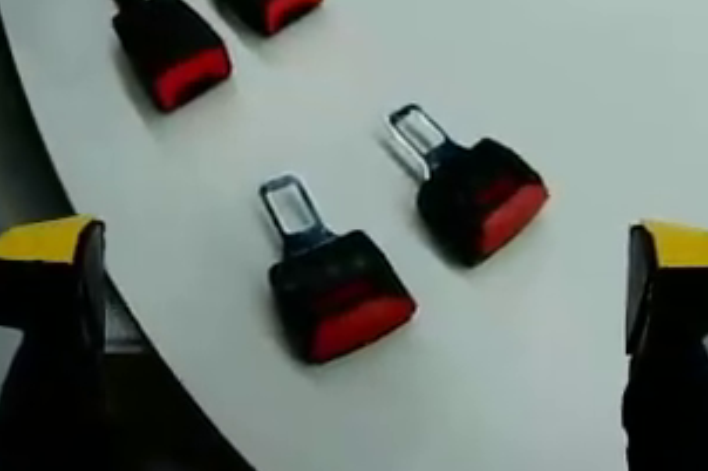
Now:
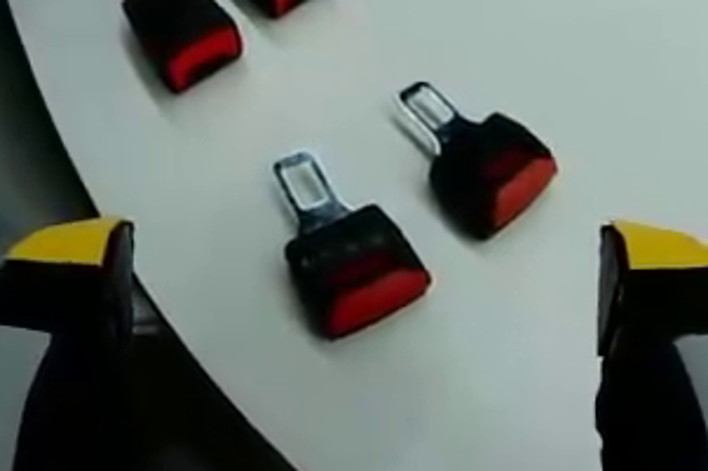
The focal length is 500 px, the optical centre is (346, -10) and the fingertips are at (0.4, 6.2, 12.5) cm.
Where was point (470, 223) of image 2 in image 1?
[458, 250]
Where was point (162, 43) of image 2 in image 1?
[152, 62]
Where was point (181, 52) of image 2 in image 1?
[170, 72]
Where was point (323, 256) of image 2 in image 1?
[307, 280]
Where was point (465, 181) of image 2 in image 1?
[453, 207]
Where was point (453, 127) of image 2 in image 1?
[443, 152]
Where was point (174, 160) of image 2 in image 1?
[162, 182]
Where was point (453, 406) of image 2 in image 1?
[438, 431]
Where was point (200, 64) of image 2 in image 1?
[189, 84]
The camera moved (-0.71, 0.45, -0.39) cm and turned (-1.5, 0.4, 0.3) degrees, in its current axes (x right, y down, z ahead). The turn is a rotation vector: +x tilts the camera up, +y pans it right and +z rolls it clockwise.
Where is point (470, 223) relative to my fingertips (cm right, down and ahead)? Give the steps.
Same point in image 1: (458, 250)
Lens distortion: too large to triangulate
Depth ≈ 21.7 cm
Right of the camera ≈ 6.0 cm
Down from the camera ≈ 11.2 cm
From the fingertips = (right, down, depth) - fingertips = (6.0, 11.2, 21.7) - (0.4, 6.2, 12.5) = (5.6, 5.0, 9.2) cm
Between the fingers? no
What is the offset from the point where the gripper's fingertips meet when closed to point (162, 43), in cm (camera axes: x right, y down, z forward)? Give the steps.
Same point in image 1: (152, 62)
Lens distortion: too large to triangulate
Depth ≈ 25.9 cm
Right of the camera ≈ -10.0 cm
Down from the camera ≈ 2.9 cm
From the fingertips = (right, down, depth) - fingertips = (-10.0, 2.9, 25.9) - (0.4, 6.2, 12.5) = (-10.4, -3.3, 13.4) cm
Between the fingers? no
